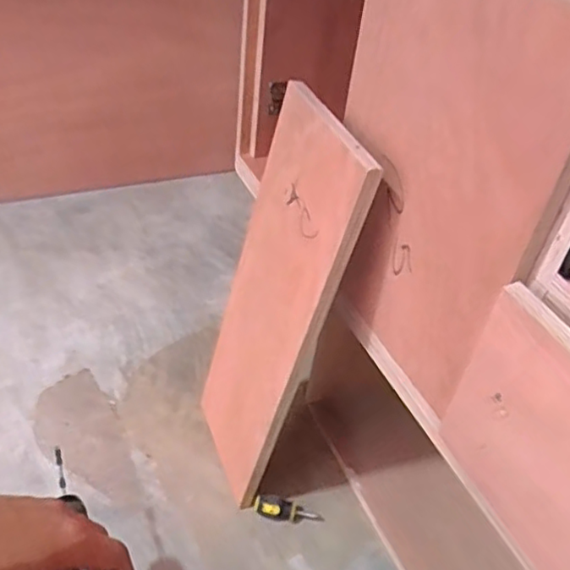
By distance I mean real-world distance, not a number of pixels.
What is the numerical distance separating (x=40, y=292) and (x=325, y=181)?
0.75 metres

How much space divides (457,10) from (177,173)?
112.1 centimetres

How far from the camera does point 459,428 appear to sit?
23.45 inches

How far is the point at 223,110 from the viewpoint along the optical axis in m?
1.50

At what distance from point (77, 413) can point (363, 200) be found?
2.147 ft

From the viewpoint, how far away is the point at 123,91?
1.41 m

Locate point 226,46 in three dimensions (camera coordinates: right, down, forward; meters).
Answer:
(-0.132, -0.534, 1.391)

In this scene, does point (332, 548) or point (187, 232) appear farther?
point (187, 232)

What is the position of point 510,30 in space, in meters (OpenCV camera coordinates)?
(0.167, -0.189, 0.460)

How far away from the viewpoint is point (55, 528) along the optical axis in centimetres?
37.7

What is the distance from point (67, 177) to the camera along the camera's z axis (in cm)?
146.8

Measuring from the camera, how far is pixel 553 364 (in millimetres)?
478

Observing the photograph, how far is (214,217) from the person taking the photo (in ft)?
4.48

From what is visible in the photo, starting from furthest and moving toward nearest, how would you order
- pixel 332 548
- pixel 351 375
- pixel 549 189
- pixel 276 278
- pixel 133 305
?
1. pixel 133 305
2. pixel 351 375
3. pixel 332 548
4. pixel 276 278
5. pixel 549 189

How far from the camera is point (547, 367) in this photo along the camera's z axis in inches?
19.07

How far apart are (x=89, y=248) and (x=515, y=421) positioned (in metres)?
1.04

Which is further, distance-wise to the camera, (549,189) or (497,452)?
(497,452)

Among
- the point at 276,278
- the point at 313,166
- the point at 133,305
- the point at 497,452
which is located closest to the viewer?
the point at 497,452

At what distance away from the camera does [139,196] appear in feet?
4.85

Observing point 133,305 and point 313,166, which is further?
point 133,305

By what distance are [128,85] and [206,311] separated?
22.73 inches

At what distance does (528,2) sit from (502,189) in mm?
137

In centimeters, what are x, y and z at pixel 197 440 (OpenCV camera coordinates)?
(-14.2, 25.1, 100.1)
